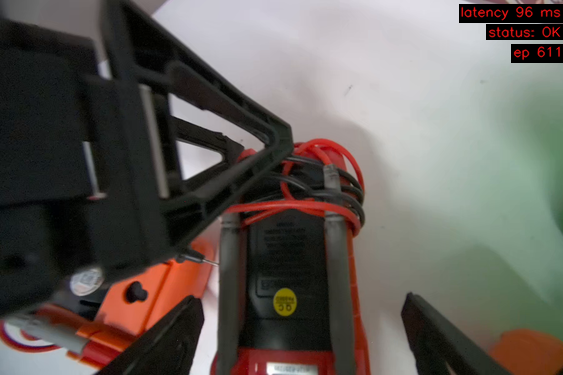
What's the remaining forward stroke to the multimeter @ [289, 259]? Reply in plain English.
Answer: Measured along the approach axis, the fingertips are short of the multimeter @ [289, 259] by 15 millimeters.
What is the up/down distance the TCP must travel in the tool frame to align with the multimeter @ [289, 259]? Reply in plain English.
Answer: In tool coordinates, the vertical delta from the gripper's pointing axis to the multimeter @ [289, 259] is 11 millimeters up.
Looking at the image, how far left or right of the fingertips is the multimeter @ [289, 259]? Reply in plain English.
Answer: Measured left/right from the fingertips, the multimeter @ [289, 259] sits 6 millimeters left.
